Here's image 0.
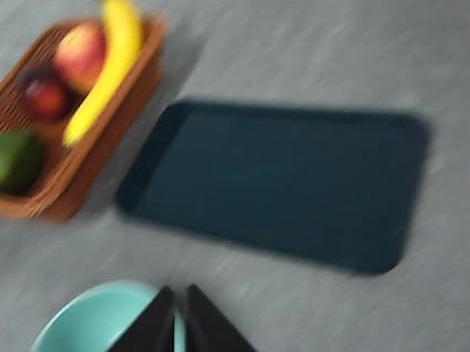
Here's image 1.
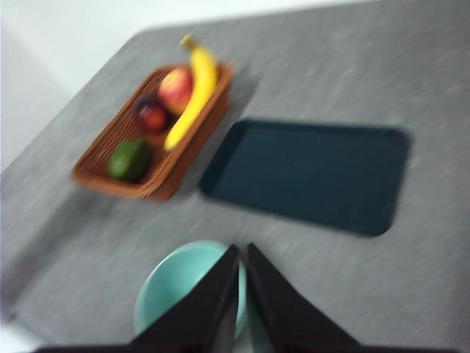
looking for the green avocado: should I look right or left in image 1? left
